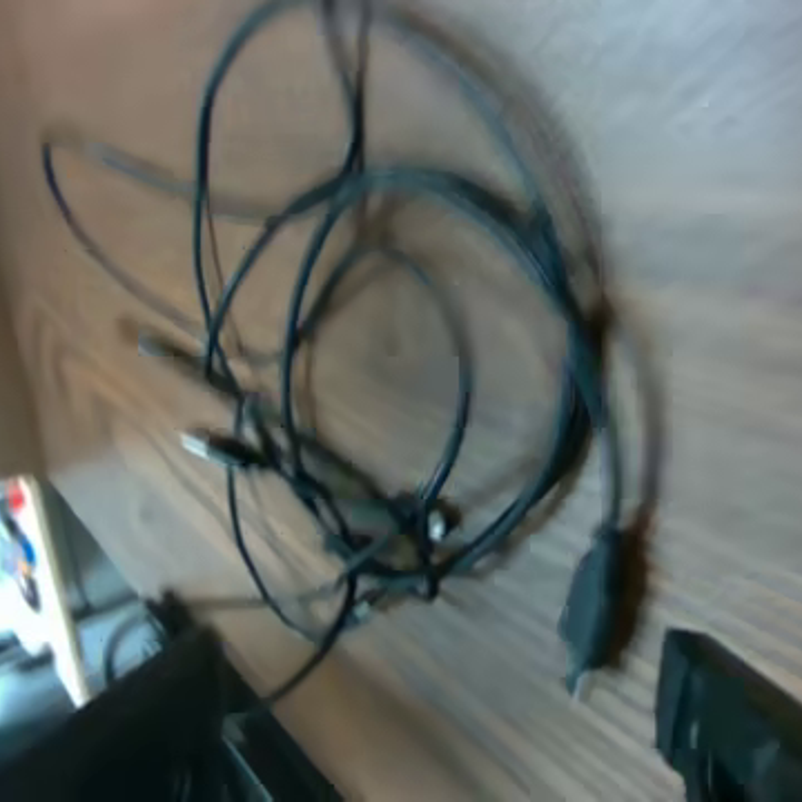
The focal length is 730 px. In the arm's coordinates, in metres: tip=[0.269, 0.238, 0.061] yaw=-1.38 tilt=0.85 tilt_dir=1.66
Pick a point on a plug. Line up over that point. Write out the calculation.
Plug: pixel (593, 591)
Going straight down, the gripper lands at: (739, 492)
Offset right in the image ~ -0.029 m
Offset up in the image ~ -0.036 m
Image right, in the arm's axes = (cos(yaw), sin(yaw)) = (cos(-1.38), sin(-1.38)) = (0.190, -0.982)
Image up, in the arm's axes = (-sin(yaw), cos(yaw)) = (0.982, 0.190)
Move = offset right * image right + offset up * image up = -0.029 * (0.190, -0.982) + (-0.036) * (0.982, 0.190) = (-0.041, 0.022) m
Goal = tip + move = (0.269, 0.238) + (-0.041, 0.022) = (0.228, 0.260) m
Distance to move = sqrt((-0.041)**2 + 0.022**2) = 0.047 m
Lined up before moving (within 0.02 m)? 0.047 >= 0.02, so no
